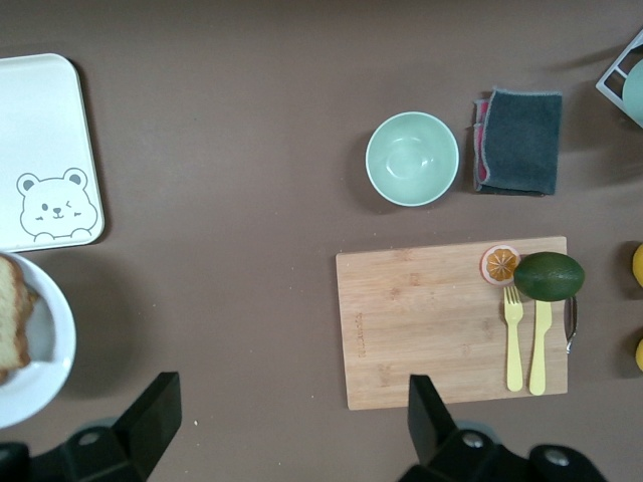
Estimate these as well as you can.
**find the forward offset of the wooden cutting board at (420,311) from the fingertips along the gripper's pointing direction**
Approximately 389 millimeters.

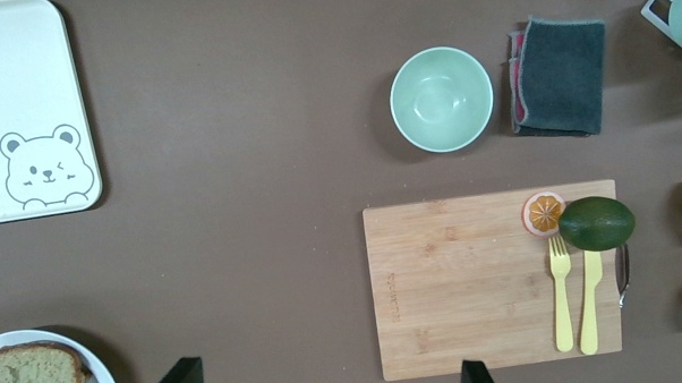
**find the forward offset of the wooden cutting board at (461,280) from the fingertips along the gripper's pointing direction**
Approximately 406 millimeters.

